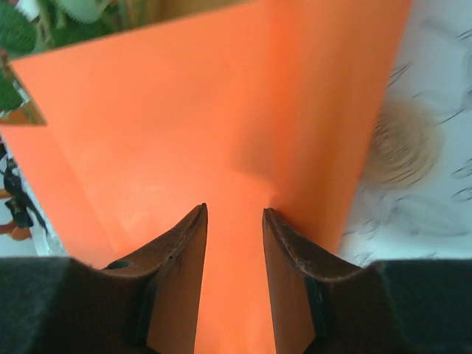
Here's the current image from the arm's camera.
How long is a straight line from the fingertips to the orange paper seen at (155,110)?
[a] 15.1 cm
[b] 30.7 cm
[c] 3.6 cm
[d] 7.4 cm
d
